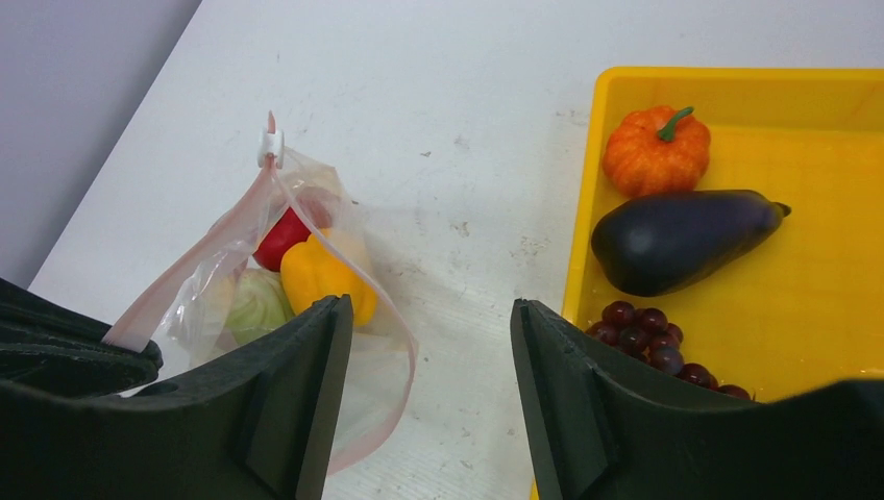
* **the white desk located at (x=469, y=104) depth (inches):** 19.1
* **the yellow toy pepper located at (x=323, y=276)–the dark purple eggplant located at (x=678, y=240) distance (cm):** 26.7
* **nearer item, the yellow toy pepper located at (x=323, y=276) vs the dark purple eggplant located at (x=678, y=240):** dark purple eggplant
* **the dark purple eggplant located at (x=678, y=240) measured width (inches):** 2.5
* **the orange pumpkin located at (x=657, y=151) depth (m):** 0.355
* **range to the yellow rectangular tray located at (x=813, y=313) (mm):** 336
